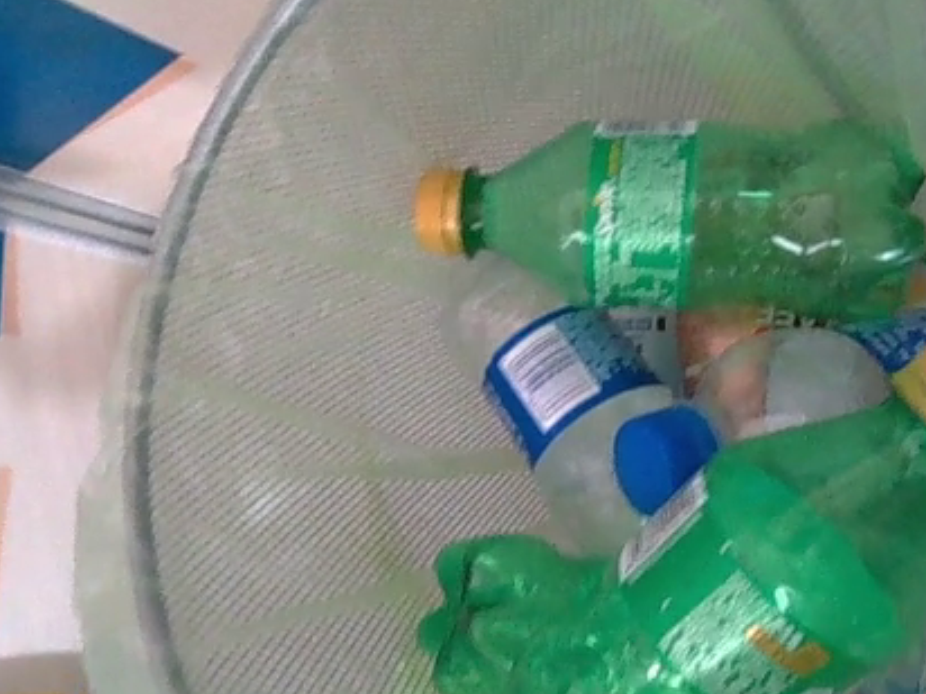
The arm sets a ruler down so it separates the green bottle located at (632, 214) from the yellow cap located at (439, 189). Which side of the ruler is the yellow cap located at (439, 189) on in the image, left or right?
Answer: Left
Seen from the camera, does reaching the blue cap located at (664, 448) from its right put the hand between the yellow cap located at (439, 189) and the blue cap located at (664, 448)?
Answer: No
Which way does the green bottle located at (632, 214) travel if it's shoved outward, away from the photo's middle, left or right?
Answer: Right
